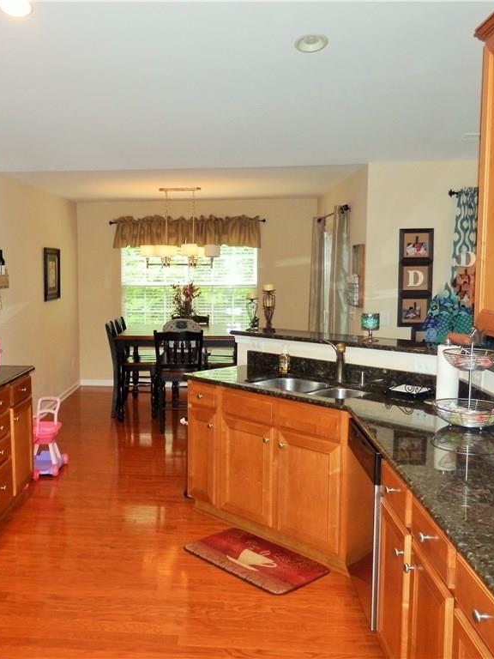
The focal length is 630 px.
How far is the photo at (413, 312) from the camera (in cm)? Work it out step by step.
Opposite edges: (397, 311), (427, 311)
Physical size ≈ 24.1 cm
Size in pixels = 427 − 397 = 30 px
Distance = focal length × physical size / size in pixels = 630 × 24.1 / 30 = 506.1 cm
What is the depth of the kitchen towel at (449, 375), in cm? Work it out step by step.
Opposite edges: (448, 345), (447, 398)
Physical size ≈ 28.1 cm
Size in pixels = √((448 − 447)² + (398 − 345)²) = 53 px
Distance = focal length × physical size / size in pixels = 630 × 28.1 / 53 = 334.0 cm
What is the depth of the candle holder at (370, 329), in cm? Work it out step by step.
Opposite edges: (370, 313), (370, 342)
Physical size ≈ 19.2 cm
Size in pixels = 342 − 313 = 29 px
Distance = focal length × physical size / size in pixels = 630 × 19.2 / 29 = 417.1 cm
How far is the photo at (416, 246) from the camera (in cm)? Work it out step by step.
Opposite edges: (399, 244), (433, 244)
Physical size ≈ 27.3 cm
Size in pixels = 433 − 399 = 34 px
Distance = focal length × physical size / size in pixels = 630 × 27.3 / 34 = 505.9 cm
